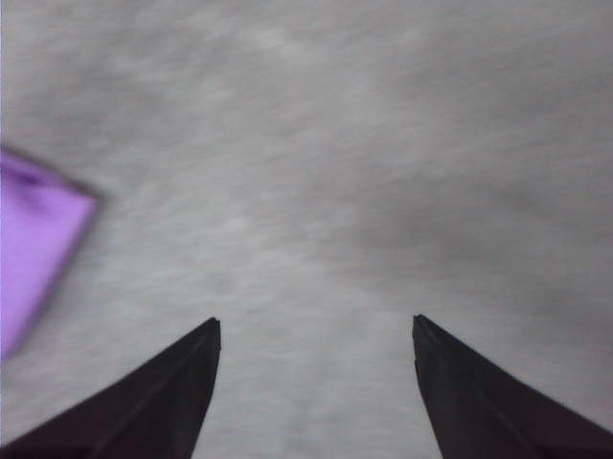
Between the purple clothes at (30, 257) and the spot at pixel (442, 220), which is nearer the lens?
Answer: the spot at pixel (442, 220)
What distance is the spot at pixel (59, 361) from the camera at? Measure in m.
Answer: 0.282m
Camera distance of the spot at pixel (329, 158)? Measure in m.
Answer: 0.264m
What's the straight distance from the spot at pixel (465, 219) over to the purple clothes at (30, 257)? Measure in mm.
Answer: 276mm
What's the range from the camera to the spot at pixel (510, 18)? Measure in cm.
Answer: 25.0cm
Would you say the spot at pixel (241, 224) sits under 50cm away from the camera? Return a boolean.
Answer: true
